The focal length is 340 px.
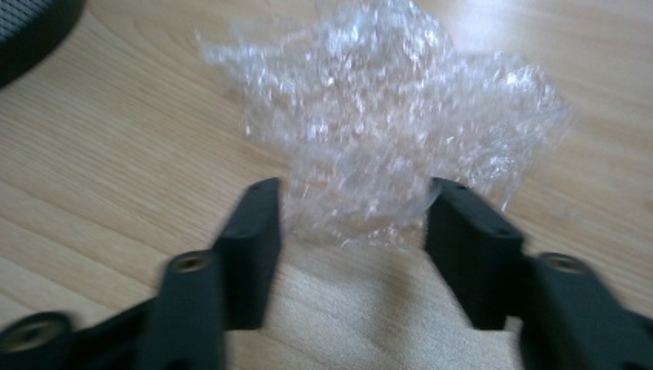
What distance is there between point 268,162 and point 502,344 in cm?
10.3

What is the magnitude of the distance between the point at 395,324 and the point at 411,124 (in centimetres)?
8.0

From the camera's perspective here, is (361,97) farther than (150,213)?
Yes

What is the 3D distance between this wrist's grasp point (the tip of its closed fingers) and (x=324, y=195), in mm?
10

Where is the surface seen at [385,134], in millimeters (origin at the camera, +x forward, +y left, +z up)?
(137, -25, 20)

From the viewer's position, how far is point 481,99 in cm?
16.0

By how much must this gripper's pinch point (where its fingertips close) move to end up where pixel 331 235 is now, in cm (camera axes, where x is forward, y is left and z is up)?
(0.1, 0.7, -1.0)

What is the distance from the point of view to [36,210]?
0.120m

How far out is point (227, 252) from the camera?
0.224ft

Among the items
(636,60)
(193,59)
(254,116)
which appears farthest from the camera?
(636,60)

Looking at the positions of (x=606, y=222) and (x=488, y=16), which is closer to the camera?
(x=606, y=222)

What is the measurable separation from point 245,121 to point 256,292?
0.092m

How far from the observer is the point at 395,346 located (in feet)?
0.348

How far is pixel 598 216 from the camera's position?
0.137m

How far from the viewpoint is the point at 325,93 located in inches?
6.08

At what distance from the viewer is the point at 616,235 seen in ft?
0.437

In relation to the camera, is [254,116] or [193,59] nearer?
[254,116]

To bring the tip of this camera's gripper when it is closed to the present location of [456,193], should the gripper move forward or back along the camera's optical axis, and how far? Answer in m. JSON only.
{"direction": "back", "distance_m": 0.024}

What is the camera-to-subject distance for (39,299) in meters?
0.105

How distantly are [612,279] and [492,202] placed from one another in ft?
0.171

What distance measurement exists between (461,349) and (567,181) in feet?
0.298

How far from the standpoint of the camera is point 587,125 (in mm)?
164

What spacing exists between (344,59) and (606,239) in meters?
0.137

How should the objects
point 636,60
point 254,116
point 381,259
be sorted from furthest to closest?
point 636,60 > point 254,116 > point 381,259

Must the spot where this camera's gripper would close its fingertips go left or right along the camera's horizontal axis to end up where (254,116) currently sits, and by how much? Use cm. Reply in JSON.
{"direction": "left", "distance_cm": 3.9}

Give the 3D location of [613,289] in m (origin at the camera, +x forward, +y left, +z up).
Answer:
(0.121, -0.105, -0.038)

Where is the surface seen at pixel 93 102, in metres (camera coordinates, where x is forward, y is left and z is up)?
(0.148, 0.104, 0.037)
